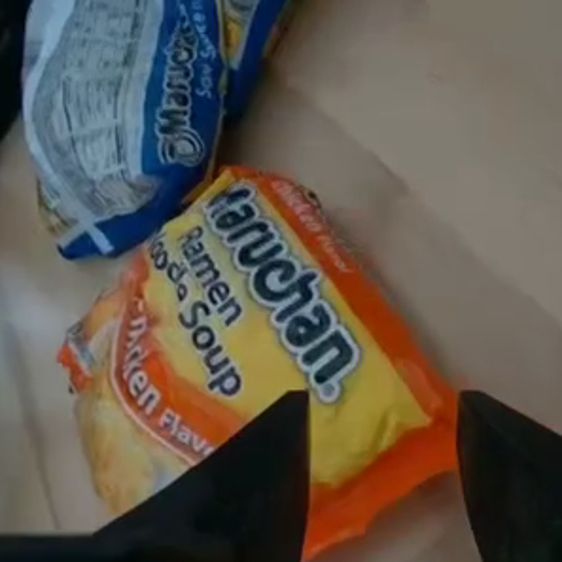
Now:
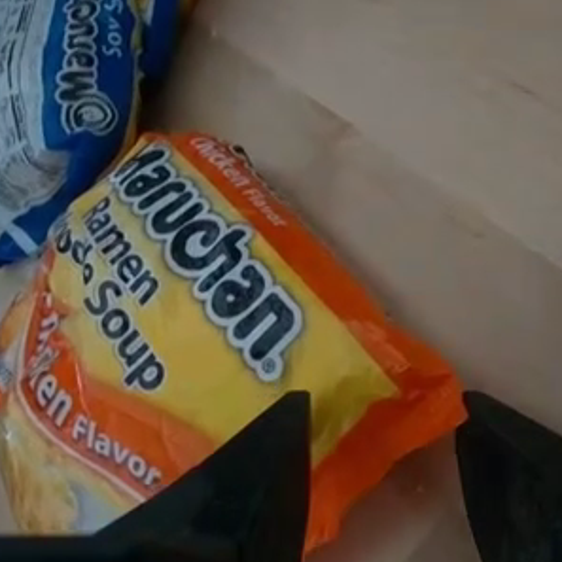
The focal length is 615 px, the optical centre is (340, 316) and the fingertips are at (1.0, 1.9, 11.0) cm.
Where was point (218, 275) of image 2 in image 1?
[293, 309]
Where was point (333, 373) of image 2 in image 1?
[381, 402]
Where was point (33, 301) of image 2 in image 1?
[122, 302]
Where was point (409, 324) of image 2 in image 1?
[442, 365]
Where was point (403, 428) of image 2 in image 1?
[432, 453]
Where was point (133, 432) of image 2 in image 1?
[211, 428]
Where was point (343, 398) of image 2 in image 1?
[386, 423]
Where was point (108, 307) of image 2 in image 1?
[198, 323]
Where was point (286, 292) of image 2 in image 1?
[348, 331]
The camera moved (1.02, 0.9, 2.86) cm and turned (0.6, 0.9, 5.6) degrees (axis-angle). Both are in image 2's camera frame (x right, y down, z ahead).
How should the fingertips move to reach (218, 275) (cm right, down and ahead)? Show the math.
In image 1: (293, 309)
Lens distortion: small
Corrected for the turn = (293, 309) rotated by (-0.6, -0.9, -5.6) degrees = (283, 321)
Parallax in x = 283 − 218 = 65 px
Pixels from centre = 283 − 340 = -57 px
Depth = (focal length × move right − pixels from centre × move ahead) ÷ parallax = (615 × 1.02 − (-57) × 2.86) ÷ 65 = (627.3 − (-163.02)) ÷ 65 = 790.32 ÷ 65 = 12.2 cm
Right of the camera = (x − centre x) × depth ÷ focal length = (218 − 340) × 12.2 ÷ 615 = -2.4 cm
Down from the camera = (y − centre y) × depth ÷ focal length = (275 − 316) × 12.2 ÷ 615 = -0.8 cm
From the fingertips = (right, down, depth) − fingertips = (-2.4, -0.8, 12.2) − (1.0, 1.9, 11.0) = (-3.4, -2.7, 1.2) cm
Between the fingers? no
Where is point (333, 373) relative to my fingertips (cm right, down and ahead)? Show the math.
In image 1: (381, 402)
Lens distortion: small
Corrected for the turn = (381, 402) rotated by (-0.6, -0.9, -5.6) degrees = (380, 405)
Parallax in x = 380 − 333 = 47 px
Pixels from centre = 380 − 340 = 40 px
Depth = (focal length × move right − pixels from centre × move ahead) ÷ parallax = (615 × 1.02 − 40 × 2.86) ÷ 47 = (627.3 − 114.4) ÷ 47 = 512.9 ÷ 47 = 10.9 cm
Right of the camera = (x − centre x) × depth ÷ focal length = (333 − 340) × 10.9 ÷ 615 = -0.1 cm
Down from the camera = (y − centre y) × depth ÷ focal length = (373 − 316) × 10.9 ÷ 615 = 1.0 cm
From the fingertips = (right, down, depth) − fingertips = (-0.1, 1.0, 10.9) − (1.0, 1.9, 11.0) = (-1.1, -0.9, -0.1) cm
Between the fingers? yes
